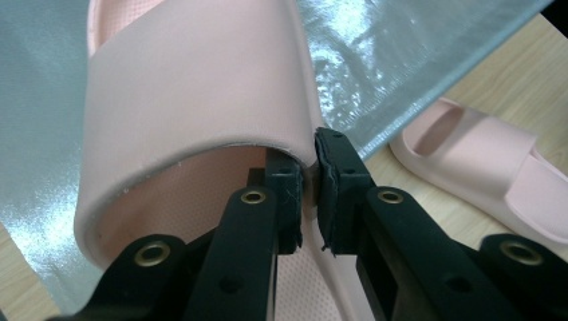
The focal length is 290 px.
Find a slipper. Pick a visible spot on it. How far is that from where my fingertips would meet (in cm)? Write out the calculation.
Where the fingertips would meet: pixel (310, 177), depth ~ 11.2 cm
Slipper: pixel (472, 154), depth ~ 30.2 cm
Forward = object depth - fingertip depth = 30.2 - 11.2 = 19.0 cm
Right of the fingertips ~ 18.8 cm
Down from the fingertips ~ -1.2 cm
Distance = sqrt(forward**2 + right**2 + down**2) = sqrt(19.0**2 + 18.8**2 + (-1.2)**2) = 26.8 cm
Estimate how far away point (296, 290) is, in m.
0.144
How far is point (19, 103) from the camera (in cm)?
33.5
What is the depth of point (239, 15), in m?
0.152
